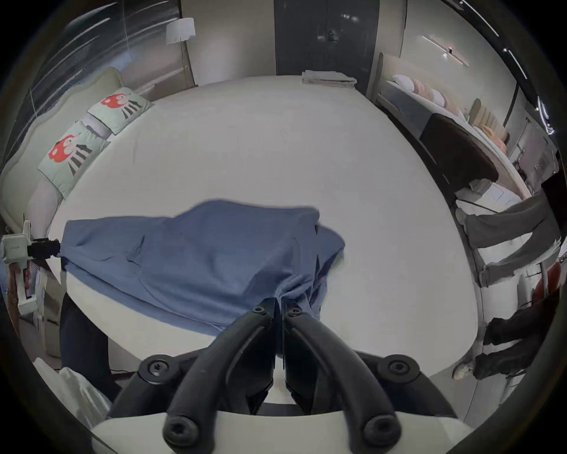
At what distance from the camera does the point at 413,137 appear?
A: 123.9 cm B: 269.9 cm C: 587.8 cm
A
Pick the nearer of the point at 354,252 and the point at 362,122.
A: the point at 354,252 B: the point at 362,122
A
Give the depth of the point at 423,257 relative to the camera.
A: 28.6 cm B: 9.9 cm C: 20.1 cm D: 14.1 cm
C
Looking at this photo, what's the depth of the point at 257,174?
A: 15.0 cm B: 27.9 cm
B
